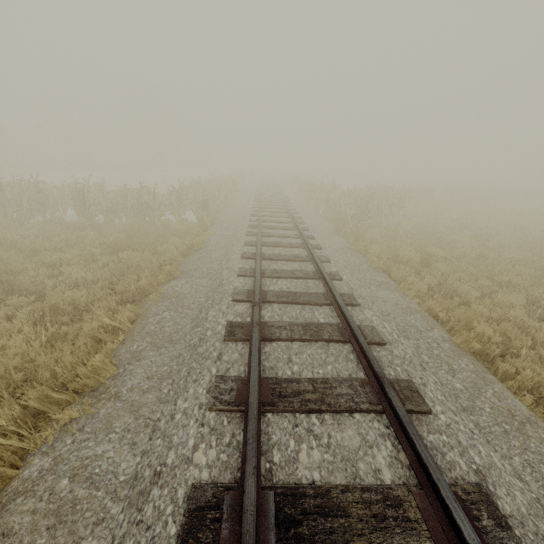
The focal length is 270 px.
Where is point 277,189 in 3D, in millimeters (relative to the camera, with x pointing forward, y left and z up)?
(25047, -509, 7553)

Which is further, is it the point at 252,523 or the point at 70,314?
the point at 70,314

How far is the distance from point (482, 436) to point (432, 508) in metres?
1.34

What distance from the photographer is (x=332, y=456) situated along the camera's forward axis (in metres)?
2.57

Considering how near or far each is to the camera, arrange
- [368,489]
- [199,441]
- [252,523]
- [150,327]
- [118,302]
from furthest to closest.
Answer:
[118,302], [150,327], [199,441], [368,489], [252,523]

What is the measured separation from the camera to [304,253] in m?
8.25

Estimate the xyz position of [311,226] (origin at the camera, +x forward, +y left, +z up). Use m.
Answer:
(11.95, -1.74, 2.00)

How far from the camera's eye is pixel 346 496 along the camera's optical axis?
221cm

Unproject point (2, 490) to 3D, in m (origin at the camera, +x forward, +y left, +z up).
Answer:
(2.50, 2.48, -2.01)

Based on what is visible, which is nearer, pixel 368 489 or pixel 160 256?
pixel 368 489

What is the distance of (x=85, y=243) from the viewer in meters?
8.25

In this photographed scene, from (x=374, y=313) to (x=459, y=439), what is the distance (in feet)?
8.32

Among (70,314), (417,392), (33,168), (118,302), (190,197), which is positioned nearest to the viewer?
(417,392)

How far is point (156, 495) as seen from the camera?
2211 mm

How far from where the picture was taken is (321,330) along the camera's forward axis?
4.41 m

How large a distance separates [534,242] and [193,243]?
14.7 meters

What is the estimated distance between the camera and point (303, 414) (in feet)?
9.78

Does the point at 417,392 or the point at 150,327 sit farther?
the point at 150,327

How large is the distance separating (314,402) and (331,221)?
13.0 meters

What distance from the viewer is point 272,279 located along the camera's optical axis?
634 cm

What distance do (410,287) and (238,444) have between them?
20.9 ft
